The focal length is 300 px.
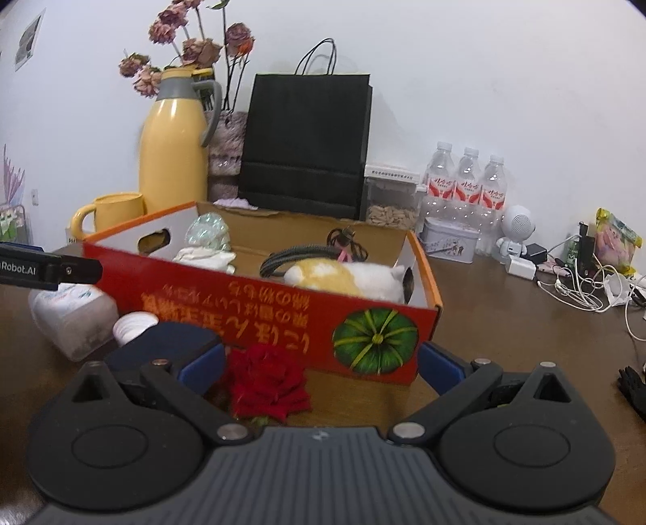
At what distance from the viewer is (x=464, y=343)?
274mm

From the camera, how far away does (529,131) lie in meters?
0.512

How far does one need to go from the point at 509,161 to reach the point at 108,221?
79.8 cm

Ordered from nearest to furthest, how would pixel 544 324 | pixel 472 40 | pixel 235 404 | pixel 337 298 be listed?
pixel 235 404
pixel 337 298
pixel 544 324
pixel 472 40

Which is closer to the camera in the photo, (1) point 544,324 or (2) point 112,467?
(2) point 112,467

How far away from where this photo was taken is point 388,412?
0.186 metres

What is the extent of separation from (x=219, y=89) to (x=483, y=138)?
545mm

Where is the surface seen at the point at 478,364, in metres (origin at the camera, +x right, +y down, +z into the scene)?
(0.054, 0.033, 0.090)

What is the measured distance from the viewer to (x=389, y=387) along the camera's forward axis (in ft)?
0.688

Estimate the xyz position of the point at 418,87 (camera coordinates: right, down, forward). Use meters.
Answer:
(0.211, -0.398, 0.548)

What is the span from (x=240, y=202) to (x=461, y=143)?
478 millimetres

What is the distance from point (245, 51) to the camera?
1.313 ft

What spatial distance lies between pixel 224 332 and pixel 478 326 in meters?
0.268

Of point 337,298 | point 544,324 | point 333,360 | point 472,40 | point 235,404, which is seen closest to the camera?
point 235,404

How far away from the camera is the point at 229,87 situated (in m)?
0.515

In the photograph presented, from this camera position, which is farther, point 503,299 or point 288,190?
point 288,190

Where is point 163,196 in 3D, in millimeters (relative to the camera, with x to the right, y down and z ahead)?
(-277, -129, 465)

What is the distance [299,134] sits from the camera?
54.2 centimetres

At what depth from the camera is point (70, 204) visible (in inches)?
35.55

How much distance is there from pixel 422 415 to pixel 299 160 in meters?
0.558

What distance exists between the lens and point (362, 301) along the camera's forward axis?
7.42 inches

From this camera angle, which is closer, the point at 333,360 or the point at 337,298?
the point at 337,298

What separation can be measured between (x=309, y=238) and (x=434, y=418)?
365 millimetres
